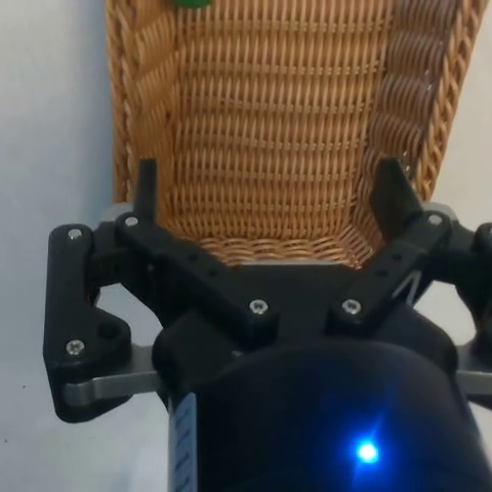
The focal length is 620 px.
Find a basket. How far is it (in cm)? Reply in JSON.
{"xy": [268, 107], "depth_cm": 39.5}
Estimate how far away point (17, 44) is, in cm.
39.3
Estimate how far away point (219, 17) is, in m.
0.365
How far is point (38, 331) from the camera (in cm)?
54.2
